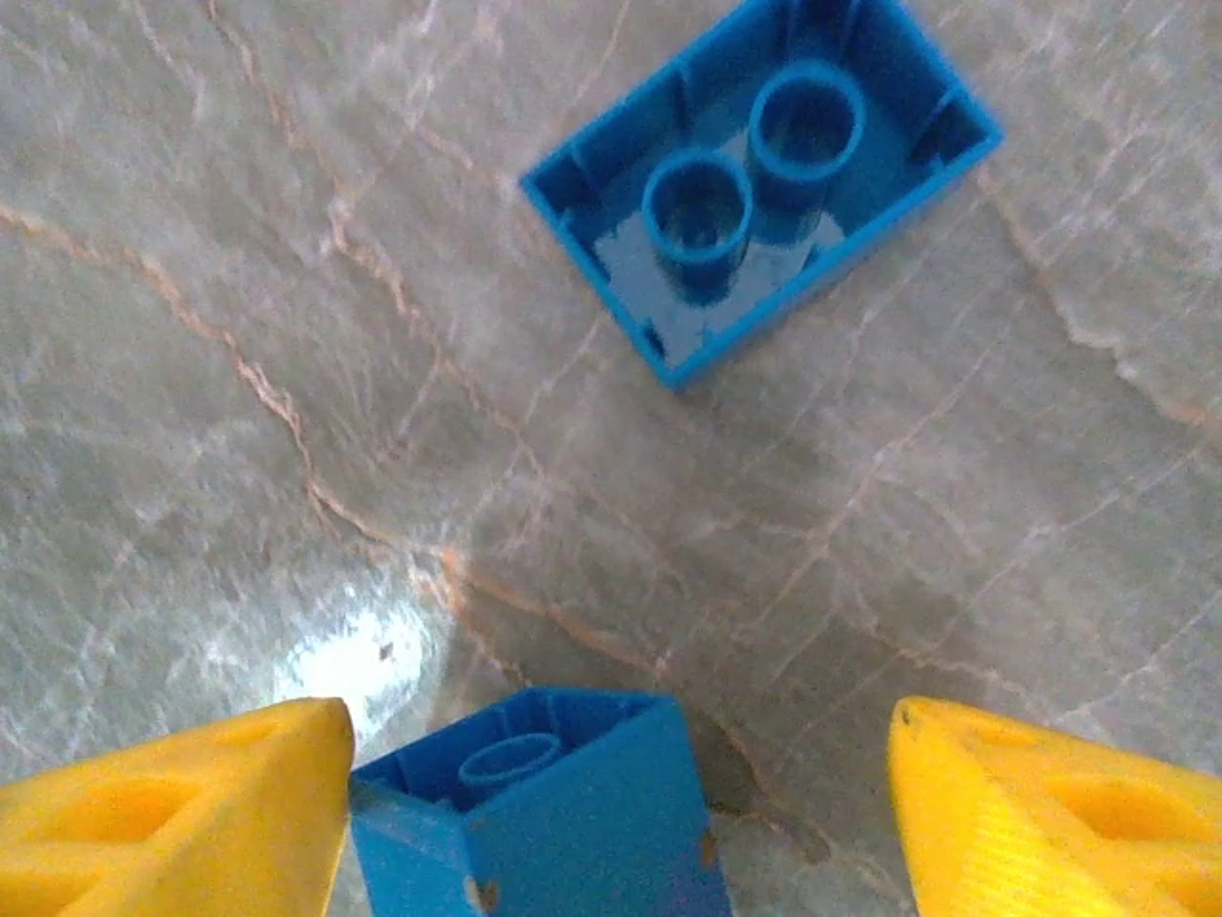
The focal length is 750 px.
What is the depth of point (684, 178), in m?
0.091
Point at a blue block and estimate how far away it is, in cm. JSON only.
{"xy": [812, 123], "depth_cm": 9.2}
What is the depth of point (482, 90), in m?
0.115
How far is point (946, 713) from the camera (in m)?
0.084
